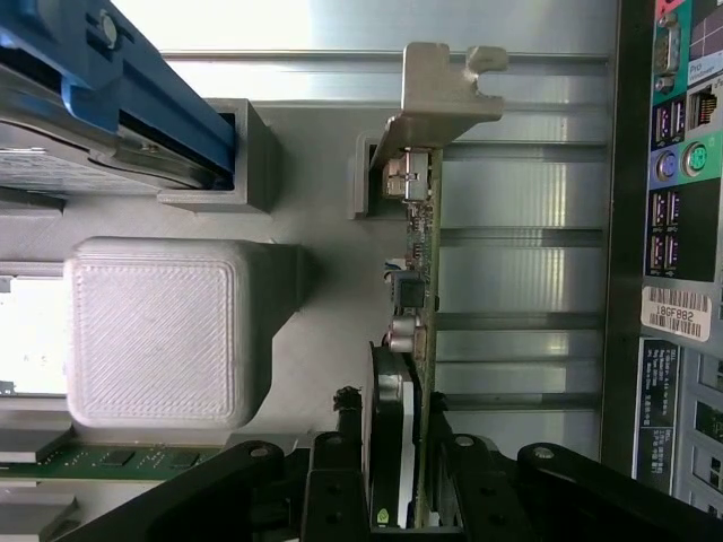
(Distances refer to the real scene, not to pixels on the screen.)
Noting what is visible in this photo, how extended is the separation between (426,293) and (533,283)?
0.324ft

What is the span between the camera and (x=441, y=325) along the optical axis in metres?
0.209

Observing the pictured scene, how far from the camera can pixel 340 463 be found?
0.317ft

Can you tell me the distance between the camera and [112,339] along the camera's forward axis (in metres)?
0.062

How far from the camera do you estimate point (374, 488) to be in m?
0.130

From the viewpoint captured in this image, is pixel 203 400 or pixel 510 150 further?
pixel 510 150

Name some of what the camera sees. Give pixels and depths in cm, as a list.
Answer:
- bracket (440,97): 8.0 cm
- gpu (423,271): 13.5 cm

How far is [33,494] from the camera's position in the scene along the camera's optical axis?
20.6 centimetres

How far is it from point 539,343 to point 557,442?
49 millimetres

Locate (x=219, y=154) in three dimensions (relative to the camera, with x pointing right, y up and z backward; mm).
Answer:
(-47, 41, -147)

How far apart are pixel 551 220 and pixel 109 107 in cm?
18.3

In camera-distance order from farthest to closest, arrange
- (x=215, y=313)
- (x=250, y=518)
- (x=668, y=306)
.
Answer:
1. (x=668, y=306)
2. (x=250, y=518)
3. (x=215, y=313)

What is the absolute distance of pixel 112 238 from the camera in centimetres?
6.5

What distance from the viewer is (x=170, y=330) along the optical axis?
6.2cm

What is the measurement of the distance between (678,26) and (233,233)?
19.9 centimetres

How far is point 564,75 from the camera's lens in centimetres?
19.9

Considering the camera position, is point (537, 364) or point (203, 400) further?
point (537, 364)

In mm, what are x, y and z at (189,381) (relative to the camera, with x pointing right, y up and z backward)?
(-24, -15, -63)
